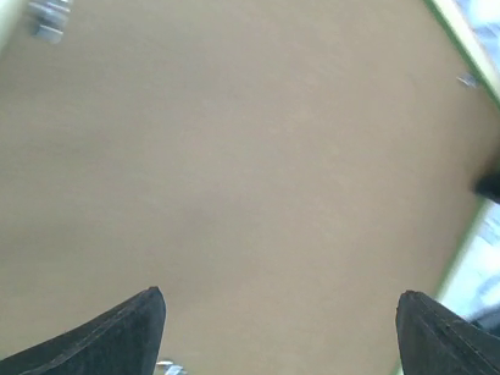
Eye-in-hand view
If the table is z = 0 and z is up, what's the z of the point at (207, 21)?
approx. 0.0 cm

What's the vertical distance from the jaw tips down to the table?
approx. 14.6 cm

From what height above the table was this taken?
approx. 24.8 cm

